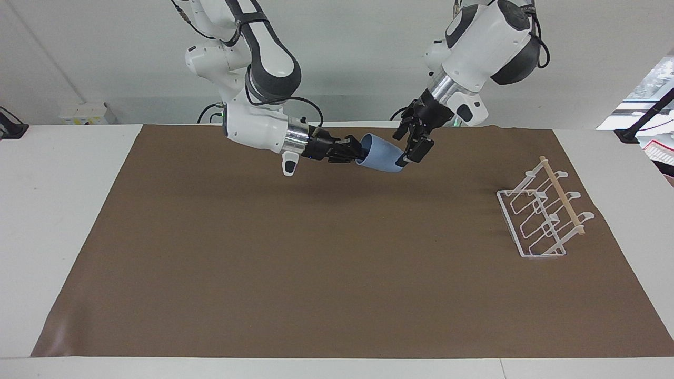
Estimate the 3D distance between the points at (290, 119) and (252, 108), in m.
0.082
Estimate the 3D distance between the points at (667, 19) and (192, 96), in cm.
249.1
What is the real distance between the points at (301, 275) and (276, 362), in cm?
22.2
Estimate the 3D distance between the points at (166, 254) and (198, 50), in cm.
65.4
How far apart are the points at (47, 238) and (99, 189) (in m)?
0.194
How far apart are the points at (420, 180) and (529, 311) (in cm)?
48.6
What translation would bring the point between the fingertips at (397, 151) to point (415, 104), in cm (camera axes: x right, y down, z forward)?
2.0, -8.6, -9.3
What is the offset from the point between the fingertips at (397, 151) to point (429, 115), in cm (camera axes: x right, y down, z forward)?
4.2, -5.8, -11.9
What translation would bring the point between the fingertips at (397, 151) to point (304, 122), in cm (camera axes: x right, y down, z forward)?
-21.2, -6.1, -3.1
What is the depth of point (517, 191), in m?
1.047
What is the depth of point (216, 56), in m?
1.077
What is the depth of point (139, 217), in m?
0.995
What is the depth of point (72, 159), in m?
1.119
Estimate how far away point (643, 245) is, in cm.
98.2
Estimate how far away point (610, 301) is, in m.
0.877
